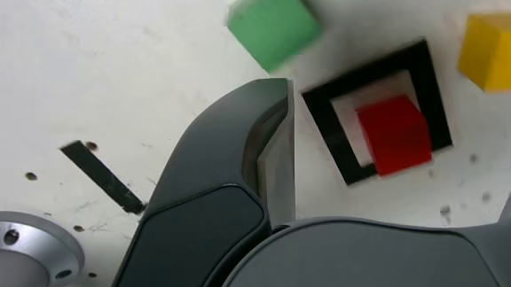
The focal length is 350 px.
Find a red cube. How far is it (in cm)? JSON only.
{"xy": [395, 127], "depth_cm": 23.5}
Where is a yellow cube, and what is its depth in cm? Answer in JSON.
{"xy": [509, 50], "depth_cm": 20.4}
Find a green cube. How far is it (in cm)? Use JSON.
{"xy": [271, 21], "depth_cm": 18.8}
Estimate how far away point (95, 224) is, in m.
0.31
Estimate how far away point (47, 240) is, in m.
0.31
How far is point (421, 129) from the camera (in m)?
0.23
